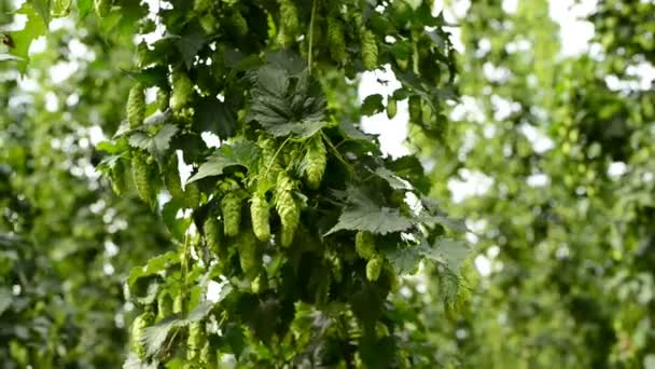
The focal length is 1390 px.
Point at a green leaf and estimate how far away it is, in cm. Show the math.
Location: (370, 216)
Opposite edges: (342, 213), (414, 222)
Size in pixels = √((414 - 342)² + (222 - 213)²) = 73 px
Actual size ≈ 5.8 cm
Depth = focal length · actual size / size in pixels = 1390 · 5.8 / 73 = 110.4 cm
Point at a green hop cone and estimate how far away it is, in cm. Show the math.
Location: (287, 208)
Opposite edges: (283, 172), (289, 245)
Size in pixels = √((289 - 283)² + (245 - 172)²) = 73 px
Actual size ≈ 5.8 cm
Depth = focal length · actual size / size in pixels = 1390 · 5.8 / 73 = 110.4 cm
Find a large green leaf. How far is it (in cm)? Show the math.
Location: (228, 159)
Opposite edges: (189, 178), (256, 147)
Size in pixels = √((256 - 189)² + (178 - 147)²) = 74 px
Actual size ≈ 6.1 cm
Depth = focal length · actual size / size in pixels = 1390 · 6.1 / 74 = 114.6 cm
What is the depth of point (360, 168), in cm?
122.1
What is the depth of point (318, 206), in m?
1.235
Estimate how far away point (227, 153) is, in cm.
114.8
